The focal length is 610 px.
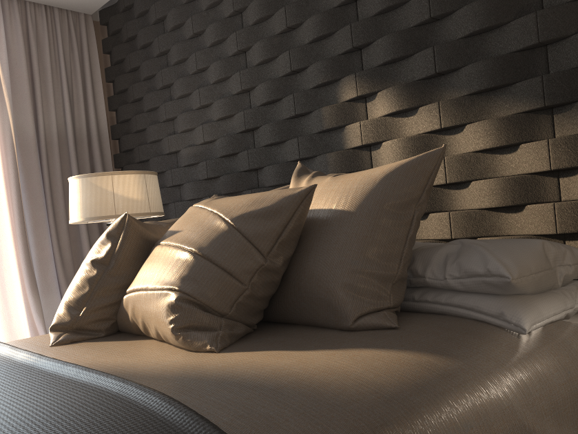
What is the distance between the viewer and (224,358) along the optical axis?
1398 millimetres

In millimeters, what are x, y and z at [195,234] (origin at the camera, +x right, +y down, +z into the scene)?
(-252, 49, 1671)

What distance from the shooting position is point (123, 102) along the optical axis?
4.22 m

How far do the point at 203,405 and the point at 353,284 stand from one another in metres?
0.60

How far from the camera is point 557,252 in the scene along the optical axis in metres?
1.66

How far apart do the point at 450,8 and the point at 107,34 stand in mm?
2951

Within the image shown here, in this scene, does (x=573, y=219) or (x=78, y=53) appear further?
(x=78, y=53)

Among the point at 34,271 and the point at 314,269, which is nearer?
the point at 314,269

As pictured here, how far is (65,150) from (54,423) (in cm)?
351

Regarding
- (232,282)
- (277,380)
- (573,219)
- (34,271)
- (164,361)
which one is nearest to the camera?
(277,380)

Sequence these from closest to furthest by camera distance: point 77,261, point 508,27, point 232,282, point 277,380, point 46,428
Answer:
point 46,428 < point 277,380 < point 232,282 < point 508,27 < point 77,261

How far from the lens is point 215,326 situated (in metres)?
1.55

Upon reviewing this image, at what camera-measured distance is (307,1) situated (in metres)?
2.69

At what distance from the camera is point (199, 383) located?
1.21m

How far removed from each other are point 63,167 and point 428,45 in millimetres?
2886

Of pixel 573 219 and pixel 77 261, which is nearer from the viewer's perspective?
pixel 573 219

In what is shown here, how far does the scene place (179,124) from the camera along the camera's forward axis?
3.60 metres

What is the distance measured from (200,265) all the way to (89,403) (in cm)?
56

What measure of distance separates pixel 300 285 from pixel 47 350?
762mm

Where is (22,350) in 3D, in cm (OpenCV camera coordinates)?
(-69, 35, 164)

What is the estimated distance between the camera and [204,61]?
3.35m

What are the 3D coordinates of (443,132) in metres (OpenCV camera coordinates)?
(0.57, -0.31, 2.19)

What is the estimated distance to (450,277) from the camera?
163cm
